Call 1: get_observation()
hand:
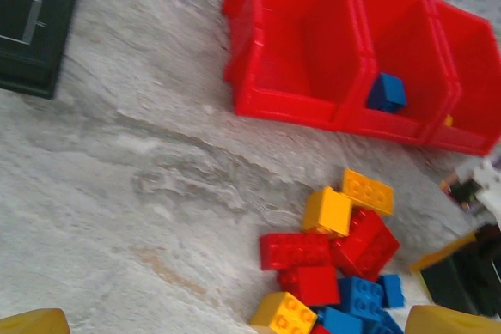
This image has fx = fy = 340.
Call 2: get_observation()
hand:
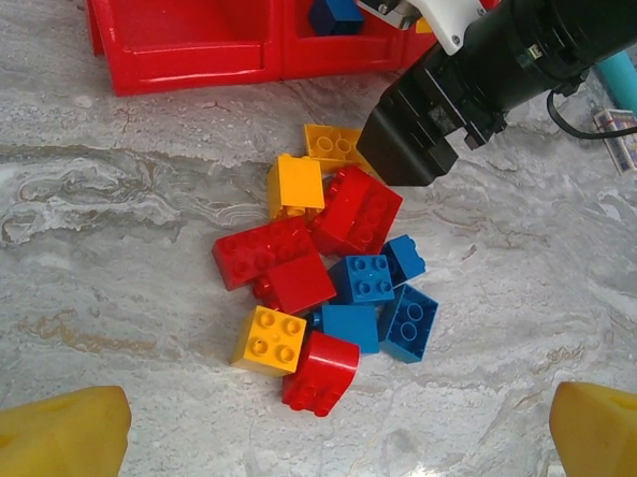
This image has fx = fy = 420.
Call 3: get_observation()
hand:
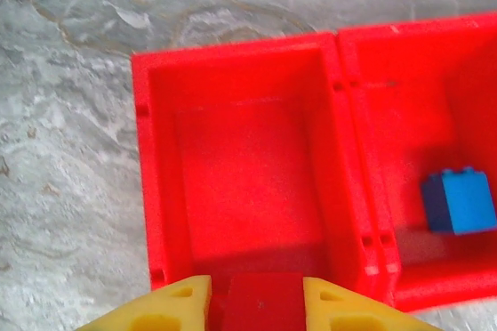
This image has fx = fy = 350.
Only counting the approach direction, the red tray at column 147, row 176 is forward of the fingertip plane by 98 mm.
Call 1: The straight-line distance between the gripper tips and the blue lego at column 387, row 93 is 385 mm.
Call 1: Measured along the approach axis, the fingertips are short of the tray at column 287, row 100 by 258 mm.
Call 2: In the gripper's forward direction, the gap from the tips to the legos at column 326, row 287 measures 169 mm.
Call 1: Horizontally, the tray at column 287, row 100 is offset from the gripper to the right.
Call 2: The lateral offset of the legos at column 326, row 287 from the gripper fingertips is 6 mm left.
